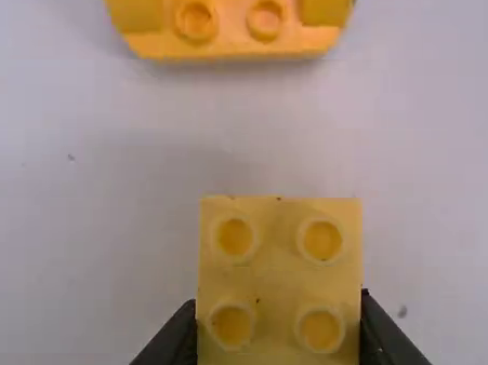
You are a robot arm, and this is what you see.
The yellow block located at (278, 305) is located 0.5 inches from the end effector's fingertips.
